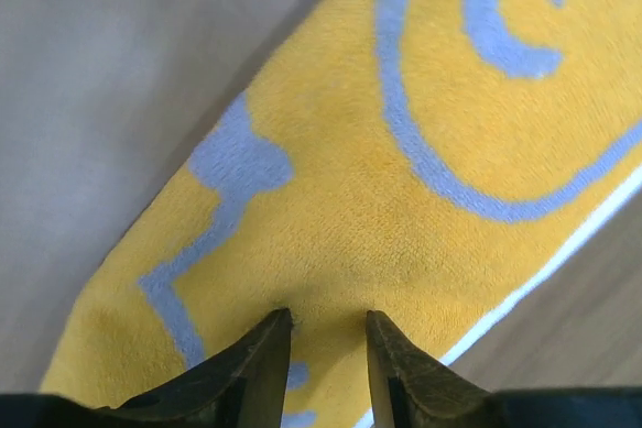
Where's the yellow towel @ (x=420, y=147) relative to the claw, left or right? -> Right.
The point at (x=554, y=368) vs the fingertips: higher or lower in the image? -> Lower.
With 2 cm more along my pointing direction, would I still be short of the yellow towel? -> Yep.
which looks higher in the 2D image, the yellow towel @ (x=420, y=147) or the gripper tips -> The yellow towel @ (x=420, y=147).
